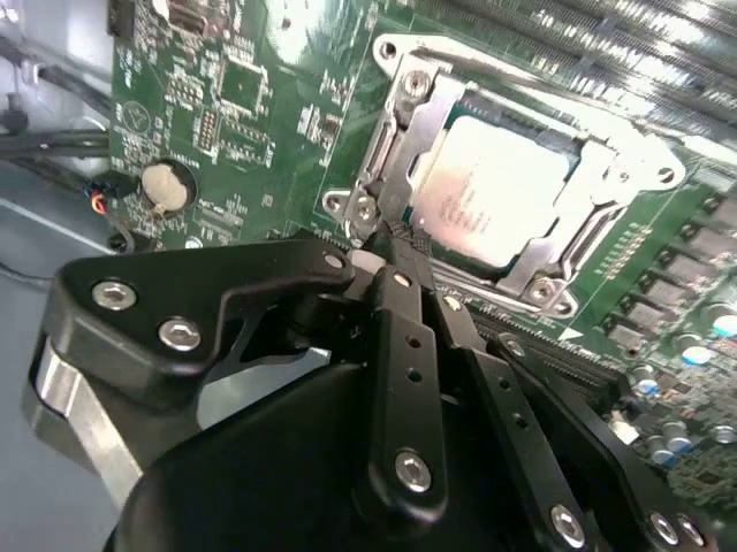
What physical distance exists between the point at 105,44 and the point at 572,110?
0.579ft

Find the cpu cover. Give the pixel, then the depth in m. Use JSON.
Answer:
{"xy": [425, 121], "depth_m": 0.143}

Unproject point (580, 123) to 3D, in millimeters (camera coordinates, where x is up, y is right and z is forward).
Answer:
(45, 65, 137)

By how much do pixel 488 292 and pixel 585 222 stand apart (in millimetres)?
42

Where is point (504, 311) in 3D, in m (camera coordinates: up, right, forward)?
(-0.014, 0.053, 0.176)

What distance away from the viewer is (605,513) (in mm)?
85

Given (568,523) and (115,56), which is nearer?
(568,523)

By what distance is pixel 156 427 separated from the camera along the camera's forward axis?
0.066 m

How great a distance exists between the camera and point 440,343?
0.109m

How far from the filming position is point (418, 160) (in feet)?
0.492

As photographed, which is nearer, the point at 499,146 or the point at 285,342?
the point at 285,342

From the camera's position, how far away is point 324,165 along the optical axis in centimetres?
16.6

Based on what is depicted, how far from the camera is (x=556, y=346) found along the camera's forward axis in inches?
6.95

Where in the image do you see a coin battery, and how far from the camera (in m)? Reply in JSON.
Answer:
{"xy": [168, 185], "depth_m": 0.180}

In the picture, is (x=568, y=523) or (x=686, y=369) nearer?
(x=568, y=523)

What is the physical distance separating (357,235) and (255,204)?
4.5 centimetres

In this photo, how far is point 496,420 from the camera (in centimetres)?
8.2

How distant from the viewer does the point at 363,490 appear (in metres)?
0.061

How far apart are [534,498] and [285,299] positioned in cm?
6.3
